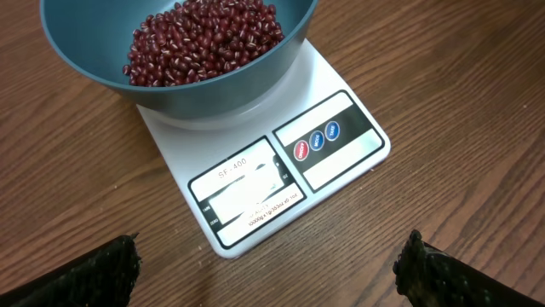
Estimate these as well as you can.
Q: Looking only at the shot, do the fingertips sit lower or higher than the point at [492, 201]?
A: Lower
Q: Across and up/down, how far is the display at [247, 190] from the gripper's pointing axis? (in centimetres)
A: 1.8 cm left, then 3.8 cm down
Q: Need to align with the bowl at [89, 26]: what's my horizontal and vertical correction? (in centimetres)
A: 12.5 cm left, then 6.9 cm up
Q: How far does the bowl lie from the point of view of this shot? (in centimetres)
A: About 18.7 cm
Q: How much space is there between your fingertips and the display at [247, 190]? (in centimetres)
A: About 10.5 cm
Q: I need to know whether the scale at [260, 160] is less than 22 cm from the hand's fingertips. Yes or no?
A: Yes
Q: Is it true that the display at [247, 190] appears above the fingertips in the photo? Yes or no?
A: Yes
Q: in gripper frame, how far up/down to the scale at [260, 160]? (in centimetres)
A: 2.2 cm down
